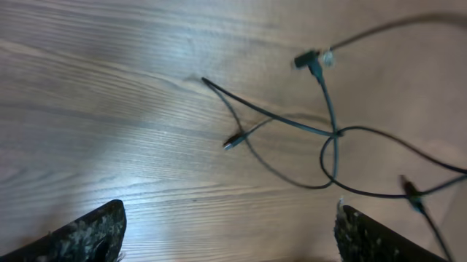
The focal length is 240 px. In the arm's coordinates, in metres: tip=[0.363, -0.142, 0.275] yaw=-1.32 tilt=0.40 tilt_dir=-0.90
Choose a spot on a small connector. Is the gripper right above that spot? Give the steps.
Small connector: pixel (237, 138)
Spot straight below the gripper: (163, 100)
Gap right in the image ~ 0.120 m
Gap up in the image ~ -0.072 m
Image right, in the arm's axes = (cos(yaw), sin(yaw)) = (cos(-1.32), sin(-1.32)) = (0.248, -0.969)
Image up, in the arm's axes = (-sin(yaw), cos(yaw)) = (0.969, 0.248)
Move = gap right * image right + gap up * image up = 0.120 * (0.248, -0.969) + (-0.072) * (0.969, 0.248) = (-0.040, -0.134) m
Goal = tip + move = (0.363, -0.142) + (-0.040, -0.134) = (0.323, -0.276) m
Distance to move = sqrt((-0.040)**2 + (-0.134)**2) = 0.140 m
Lined up (within 0.02 m)? 0.140 >= 0.02, so no
